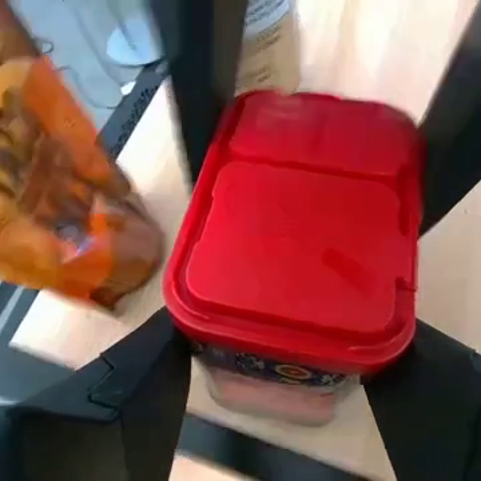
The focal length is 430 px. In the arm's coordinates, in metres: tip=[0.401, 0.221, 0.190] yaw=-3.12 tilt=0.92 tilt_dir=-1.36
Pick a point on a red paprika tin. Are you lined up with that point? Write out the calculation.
Red paprika tin: pixel (290, 278)
Where the gripper would land if lowered straight down: (278, 320)
Gap right in the picture ≈ 0.008 m
Gap up in the picture ≈ -0.005 m, ignoring height (the point only appears above the landing spot because of the viewpoint)
Picture right, in the arm's axes = (cos(yaw), sin(yaw)) = (cos(-3.12), sin(-3.12)) = (-1.000, -0.022)
Picture up, in the arm's axes = (-sin(yaw), cos(yaw)) = (0.022, -1.000)
Move = gap right · picture right + gap up · picture up = 0.008 · (-1.000, -0.022) + (-0.005) · (0.022, -1.000) = (-0.008, 0.005) m
Goal = tip + move = (0.401, 0.221) + (-0.008, 0.005) = (0.393, 0.226) m
Length of the move = √((-0.008)² + 0.005²) = 0.009 m
Lined up (within 0.02 m)? 0.009 < 0.02, so yes
